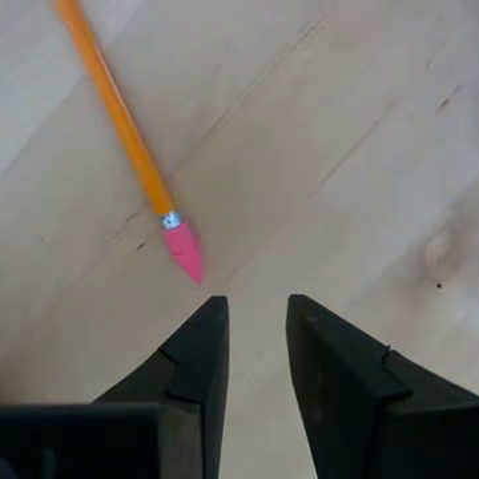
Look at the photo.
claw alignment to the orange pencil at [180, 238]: 24 millimeters left, 0 millimeters up
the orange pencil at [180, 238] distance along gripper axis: 62 millimeters
